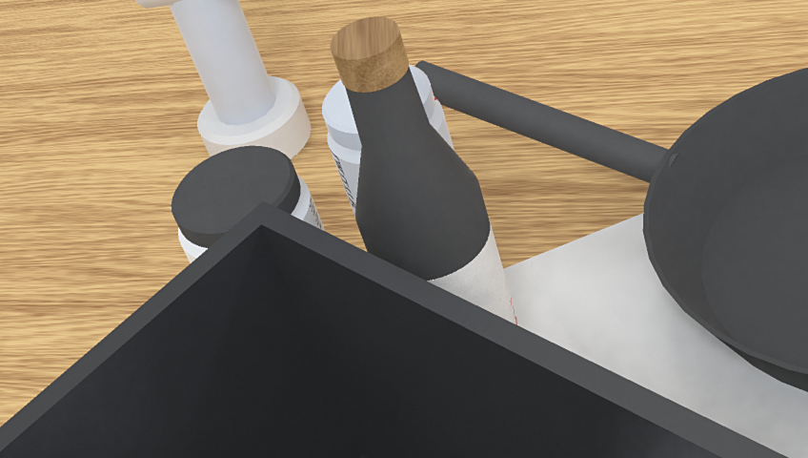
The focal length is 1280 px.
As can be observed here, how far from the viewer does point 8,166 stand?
957 millimetres

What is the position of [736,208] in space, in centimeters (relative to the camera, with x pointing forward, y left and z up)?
(73.2, -18.9, 1.2)

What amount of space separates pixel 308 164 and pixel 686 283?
0.972 ft

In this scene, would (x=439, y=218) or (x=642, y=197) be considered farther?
(x=642, y=197)

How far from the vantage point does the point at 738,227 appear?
720mm

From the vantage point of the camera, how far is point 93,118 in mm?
976

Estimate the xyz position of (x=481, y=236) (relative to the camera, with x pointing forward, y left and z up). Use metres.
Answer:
(0.593, -0.036, -0.003)

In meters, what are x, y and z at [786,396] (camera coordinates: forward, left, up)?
(0.635, -0.189, -0.083)

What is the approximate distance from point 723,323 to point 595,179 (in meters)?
0.15

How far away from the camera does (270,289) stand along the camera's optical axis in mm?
579

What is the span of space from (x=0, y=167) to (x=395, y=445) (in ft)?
1.55

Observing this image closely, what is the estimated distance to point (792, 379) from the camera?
61.5cm

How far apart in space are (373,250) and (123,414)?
135mm

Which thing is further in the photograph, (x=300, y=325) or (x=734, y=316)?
(x=734, y=316)

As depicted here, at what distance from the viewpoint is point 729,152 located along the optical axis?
0.74m

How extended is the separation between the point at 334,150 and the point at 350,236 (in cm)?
16.4

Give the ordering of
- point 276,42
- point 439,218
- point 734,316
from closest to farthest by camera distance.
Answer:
point 439,218 → point 734,316 → point 276,42

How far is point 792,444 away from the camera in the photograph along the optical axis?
61.4 centimetres

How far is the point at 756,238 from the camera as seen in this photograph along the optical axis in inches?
28.01

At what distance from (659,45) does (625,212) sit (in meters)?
0.16

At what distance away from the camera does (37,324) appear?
32.13 inches

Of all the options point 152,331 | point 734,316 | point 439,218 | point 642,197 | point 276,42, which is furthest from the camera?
point 276,42

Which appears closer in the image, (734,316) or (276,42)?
(734,316)
